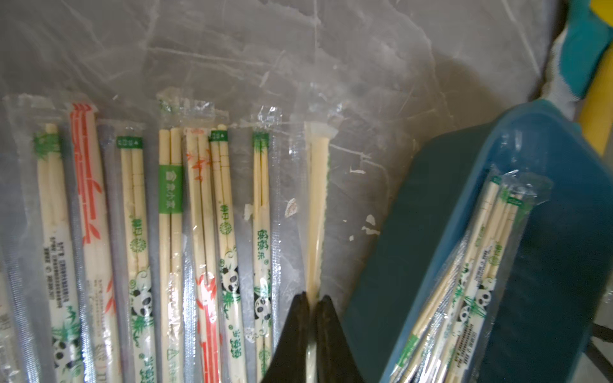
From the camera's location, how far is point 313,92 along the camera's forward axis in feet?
0.49

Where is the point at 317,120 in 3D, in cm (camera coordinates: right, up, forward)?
(0.7, 4.4, 15.2)

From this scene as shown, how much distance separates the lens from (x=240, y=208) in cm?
14.2

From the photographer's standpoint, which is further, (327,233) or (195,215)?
(327,233)

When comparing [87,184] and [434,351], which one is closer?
[87,184]

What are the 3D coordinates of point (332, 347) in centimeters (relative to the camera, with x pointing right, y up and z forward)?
(0.7, -4.6, 6.5)

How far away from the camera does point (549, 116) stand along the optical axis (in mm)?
126

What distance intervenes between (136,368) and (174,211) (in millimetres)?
92

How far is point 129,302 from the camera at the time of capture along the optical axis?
0.13m

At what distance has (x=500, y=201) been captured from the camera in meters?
0.19

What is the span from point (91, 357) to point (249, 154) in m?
0.14

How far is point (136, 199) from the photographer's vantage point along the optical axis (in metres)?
0.12

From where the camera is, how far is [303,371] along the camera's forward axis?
0.06 metres

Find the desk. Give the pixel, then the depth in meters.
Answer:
[364,83], 0.159 meters

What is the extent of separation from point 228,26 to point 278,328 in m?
0.19

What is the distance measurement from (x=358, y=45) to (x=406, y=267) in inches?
5.68

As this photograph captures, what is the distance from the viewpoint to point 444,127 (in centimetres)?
18.3

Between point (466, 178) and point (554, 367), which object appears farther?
point (554, 367)
